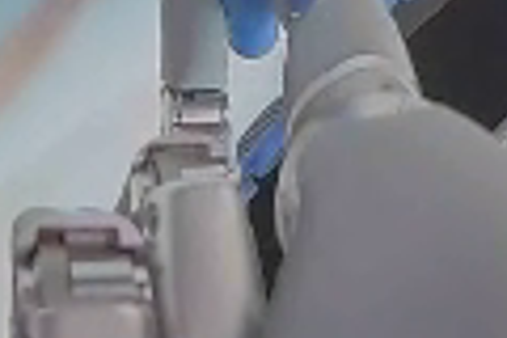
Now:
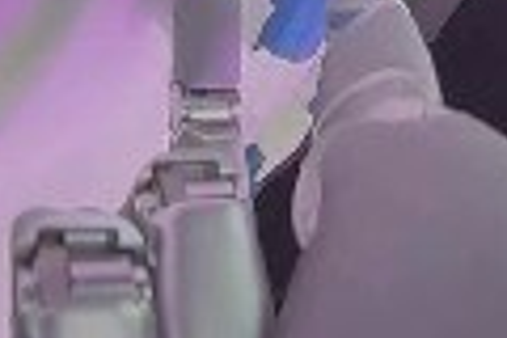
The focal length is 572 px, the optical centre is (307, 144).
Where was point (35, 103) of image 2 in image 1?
[52, 67]
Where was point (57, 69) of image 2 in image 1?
[71, 32]
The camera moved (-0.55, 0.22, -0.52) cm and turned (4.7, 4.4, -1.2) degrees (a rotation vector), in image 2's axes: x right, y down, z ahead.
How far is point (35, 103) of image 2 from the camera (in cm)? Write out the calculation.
In image 1: (52, 67)
Lens distortion: too large to triangulate
Depth by eye ≈ 14.2 cm
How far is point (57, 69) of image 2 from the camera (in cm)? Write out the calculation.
In image 1: (71, 32)
Lens distortion: too large to triangulate
Depth by eye ≈ 14.1 cm
